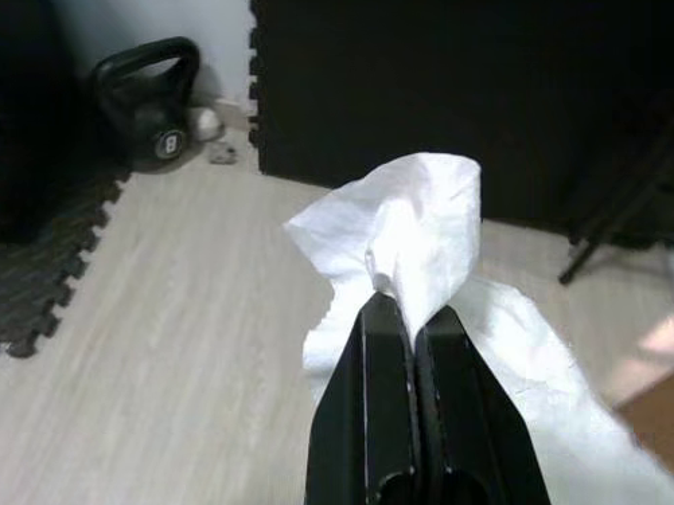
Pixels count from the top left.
nearer item, point (318,59) vs the crumpled white tissue at (410,216): The crumpled white tissue at (410,216).
Euclidean distance the crumpled white tissue at (410,216) to point (402,423): 4.6 cm.
estimated depth of point (402,423): 7.2 cm.
point (635,318) depth (from camera): 96.4 cm.
3D distance between point (318,59) and point (109,442): 63.7 cm.
3D dist point (635,318) to point (152,257): 85.8 cm.
